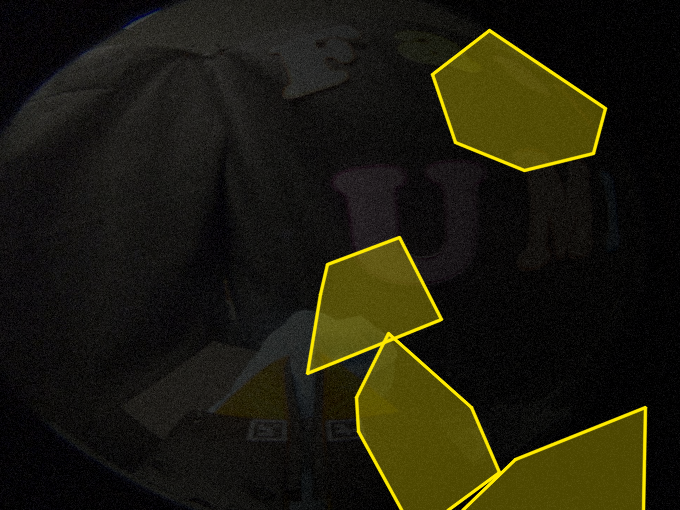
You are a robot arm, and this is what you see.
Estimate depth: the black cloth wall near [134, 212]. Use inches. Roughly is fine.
13
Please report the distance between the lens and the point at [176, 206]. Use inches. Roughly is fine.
17
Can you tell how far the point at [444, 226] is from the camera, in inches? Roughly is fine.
18
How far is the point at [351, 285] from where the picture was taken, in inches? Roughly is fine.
22
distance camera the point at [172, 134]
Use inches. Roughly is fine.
15
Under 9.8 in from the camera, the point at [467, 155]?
Nope.
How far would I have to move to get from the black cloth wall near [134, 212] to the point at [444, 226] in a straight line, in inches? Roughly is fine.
26
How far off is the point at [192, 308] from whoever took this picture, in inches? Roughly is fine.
19
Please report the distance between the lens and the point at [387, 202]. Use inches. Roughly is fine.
19
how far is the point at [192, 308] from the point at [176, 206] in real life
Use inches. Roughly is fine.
12
